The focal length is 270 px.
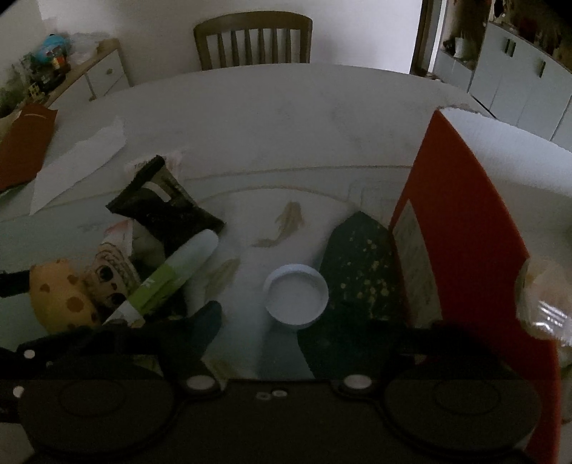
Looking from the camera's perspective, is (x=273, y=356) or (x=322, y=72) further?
(x=322, y=72)

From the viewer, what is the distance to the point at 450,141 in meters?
0.103

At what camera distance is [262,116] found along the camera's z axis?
29.2 centimetres

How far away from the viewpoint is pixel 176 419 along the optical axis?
43 millimetres

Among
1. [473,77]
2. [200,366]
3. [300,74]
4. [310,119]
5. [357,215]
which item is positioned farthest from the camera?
[473,77]

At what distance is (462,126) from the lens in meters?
0.114

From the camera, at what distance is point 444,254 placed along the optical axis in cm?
11.7

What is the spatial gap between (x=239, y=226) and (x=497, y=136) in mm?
198

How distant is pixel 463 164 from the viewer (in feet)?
0.312

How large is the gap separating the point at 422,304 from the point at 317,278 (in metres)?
0.067

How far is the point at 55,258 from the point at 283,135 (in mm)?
272

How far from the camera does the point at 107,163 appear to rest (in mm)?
264

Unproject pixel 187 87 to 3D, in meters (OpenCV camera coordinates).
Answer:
(-0.149, -0.250, 0.356)

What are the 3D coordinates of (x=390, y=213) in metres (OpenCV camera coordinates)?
(0.092, -0.025, 0.210)

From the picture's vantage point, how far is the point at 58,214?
0.741 ft

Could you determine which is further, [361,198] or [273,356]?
[361,198]

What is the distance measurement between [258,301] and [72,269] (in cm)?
14.3

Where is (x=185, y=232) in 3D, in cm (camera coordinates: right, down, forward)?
(-6.8, -0.8, 18.2)

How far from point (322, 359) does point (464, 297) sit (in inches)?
3.57

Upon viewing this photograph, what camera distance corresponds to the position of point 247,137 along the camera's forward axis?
0.885 feet

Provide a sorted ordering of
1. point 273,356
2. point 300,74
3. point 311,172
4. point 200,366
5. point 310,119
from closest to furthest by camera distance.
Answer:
point 200,366
point 273,356
point 311,172
point 310,119
point 300,74

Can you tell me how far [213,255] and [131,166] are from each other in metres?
0.154

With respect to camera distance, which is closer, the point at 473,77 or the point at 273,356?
the point at 273,356
